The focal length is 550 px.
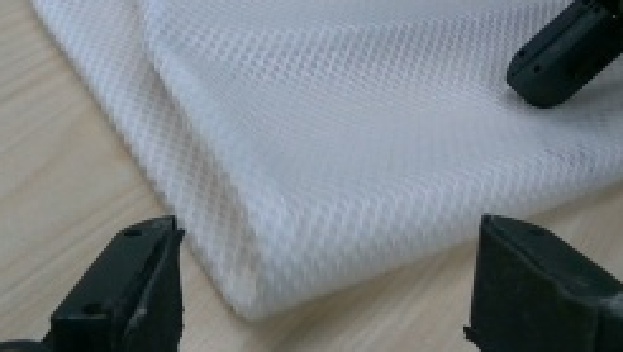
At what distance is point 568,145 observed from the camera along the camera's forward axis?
8.10 inches

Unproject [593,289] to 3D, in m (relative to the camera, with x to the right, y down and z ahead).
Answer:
(0.037, 0.015, 0.073)

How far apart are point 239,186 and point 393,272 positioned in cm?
5.4

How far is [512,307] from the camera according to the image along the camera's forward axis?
8.6 cm

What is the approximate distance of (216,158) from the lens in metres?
0.174

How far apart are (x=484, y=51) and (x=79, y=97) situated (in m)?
0.167

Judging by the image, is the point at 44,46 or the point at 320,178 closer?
the point at 320,178

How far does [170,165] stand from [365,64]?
9.2 centimetres

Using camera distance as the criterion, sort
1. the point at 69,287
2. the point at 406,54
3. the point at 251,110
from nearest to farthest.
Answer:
the point at 69,287 → the point at 251,110 → the point at 406,54

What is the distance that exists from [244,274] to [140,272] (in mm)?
79

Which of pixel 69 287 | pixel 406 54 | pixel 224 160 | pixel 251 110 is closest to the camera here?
pixel 69 287

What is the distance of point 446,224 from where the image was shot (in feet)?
0.564

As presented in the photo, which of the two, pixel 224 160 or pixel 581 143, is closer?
pixel 224 160

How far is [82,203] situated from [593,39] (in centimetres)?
18.6

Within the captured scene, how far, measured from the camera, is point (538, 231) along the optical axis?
0.304 ft

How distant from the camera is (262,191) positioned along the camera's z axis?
163 millimetres

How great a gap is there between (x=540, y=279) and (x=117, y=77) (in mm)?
173

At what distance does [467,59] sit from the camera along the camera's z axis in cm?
24.0

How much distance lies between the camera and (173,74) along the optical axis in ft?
0.653

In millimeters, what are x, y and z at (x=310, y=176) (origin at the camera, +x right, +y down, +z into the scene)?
(-1, 0, 178)

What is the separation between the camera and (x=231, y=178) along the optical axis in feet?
0.547

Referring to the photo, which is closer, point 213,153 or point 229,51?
point 213,153

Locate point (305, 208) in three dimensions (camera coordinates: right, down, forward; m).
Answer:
(-0.002, 0.010, 0.158)
